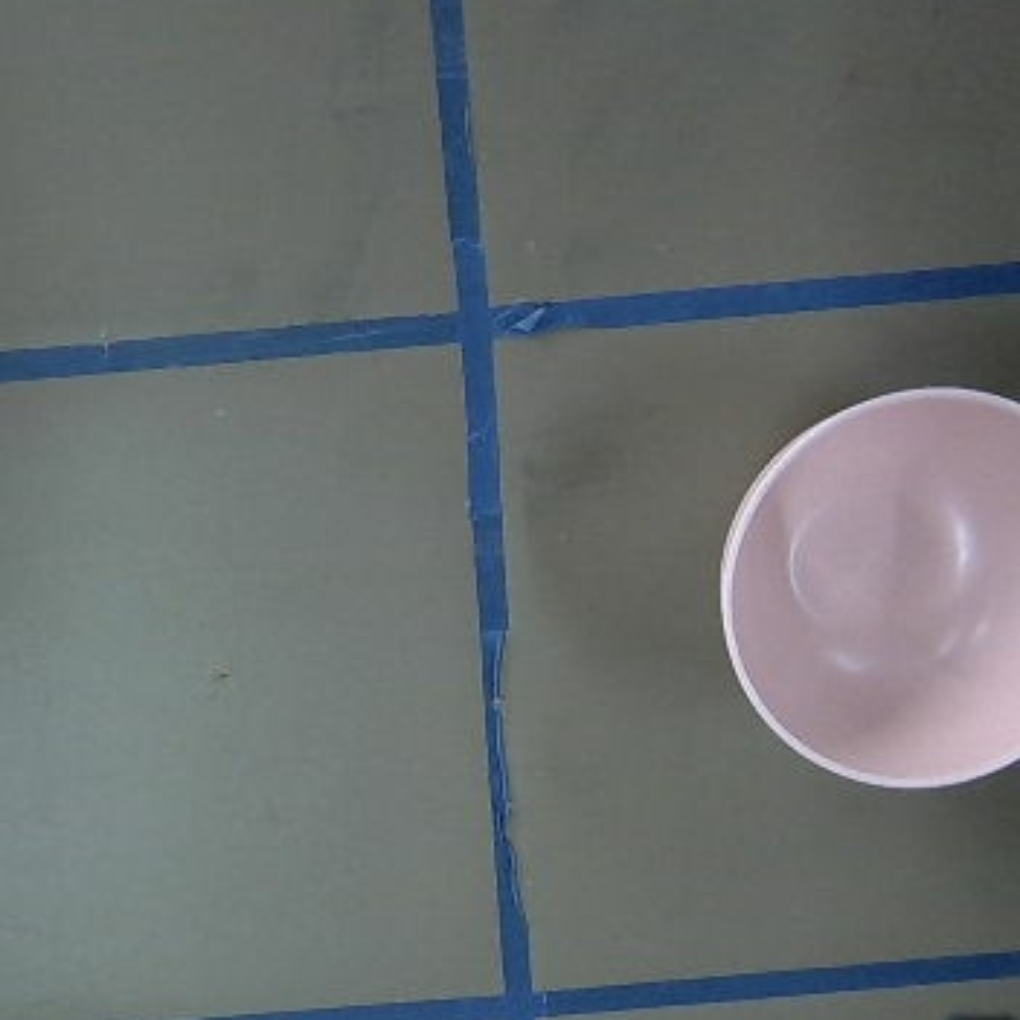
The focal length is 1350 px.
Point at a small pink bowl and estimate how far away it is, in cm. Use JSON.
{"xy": [925, 565], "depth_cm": 43.5}
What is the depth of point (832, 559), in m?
0.437
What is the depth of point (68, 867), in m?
0.459
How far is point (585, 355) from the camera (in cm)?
42.8
